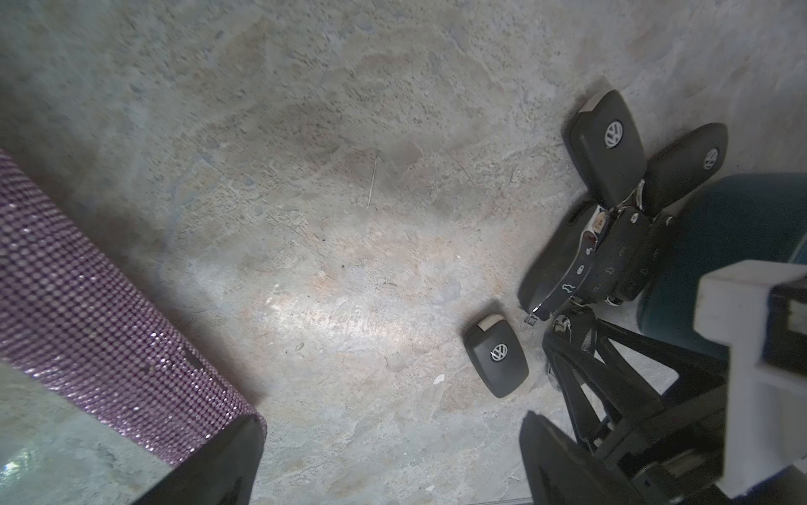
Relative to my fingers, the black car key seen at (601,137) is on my right.
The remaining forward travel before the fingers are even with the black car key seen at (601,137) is ten centimetres.
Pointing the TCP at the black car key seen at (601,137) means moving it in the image up.
